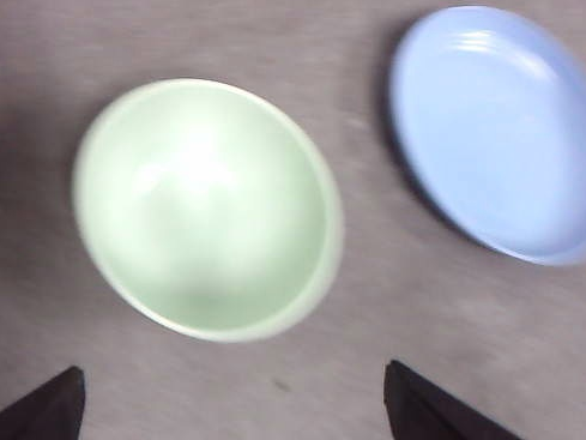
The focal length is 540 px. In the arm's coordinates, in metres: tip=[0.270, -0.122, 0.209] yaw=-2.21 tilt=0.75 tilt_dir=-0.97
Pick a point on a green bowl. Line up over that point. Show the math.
Green bowl: pixel (207, 210)
Where the gripper would land: (140, 416)
Error right in the picture ≈ 0.033 m
Error up in the picture ≈ 0.119 m
Picture right, in the arm's axes = (cos(yaw), sin(yaw)) = (cos(-2.21), sin(-2.21)) = (-0.597, -0.803)
Picture up, in the arm's axes = (-sin(yaw), cos(yaw)) = (0.803, -0.597)
Move = error right × picture right + error up × picture up = 0.033 × (-0.597, -0.803) + 0.119 × (0.803, -0.597) = (0.076, -0.098) m
Goal = tip + move = (0.270, -0.122) + (0.076, -0.098) = (0.346, -0.220) m
Distance to move = √(0.076² + (-0.098)²) = 0.124 m
Lined up before the move (within 0.02 m)? 0.124 ≥ 0.02, so no
